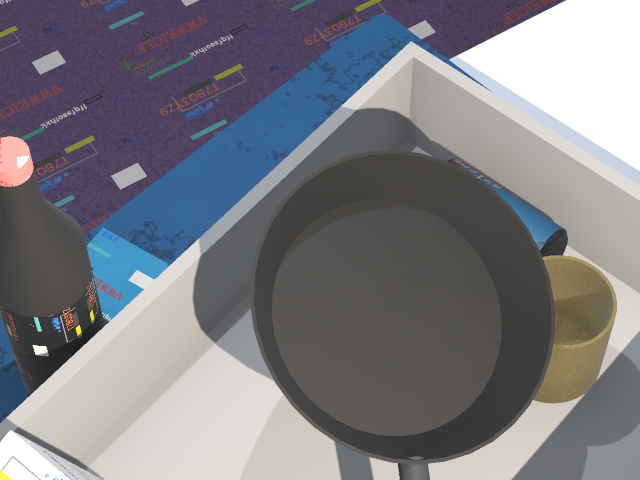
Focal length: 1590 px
### How far into the scene is the bottle at (41, 273), counting from the camera in meters? Answer in a sentence.
The distance from the camera to the bottle at (41, 273) comes out to 1.15 meters.

### How far away from the viewer does the surface at (127, 122) sit in meters? Answer in a sentence.
The surface at (127, 122) is at a depth of 2.51 meters.

### Say whether the surface at (349, 312) is located less than 1.6 meters from the camera that shot this.
yes

### So how far away from us is the surface at (242, 65) in this picture in meters? Answer in a sentence.
The camera is separated from the surface at (242, 65) by 2.58 meters.

### Please tell me the depth of the pan at (402, 308) as seen from the camera. [meters] Answer in a sentence.
The estimated depth of the pan at (402, 308) from the camera is 1.23 meters.

### Find the distance between the surface at (77, 414) and the camera. [meters] Answer in a sentence.
The camera is separated from the surface at (77, 414) by 1.23 meters.

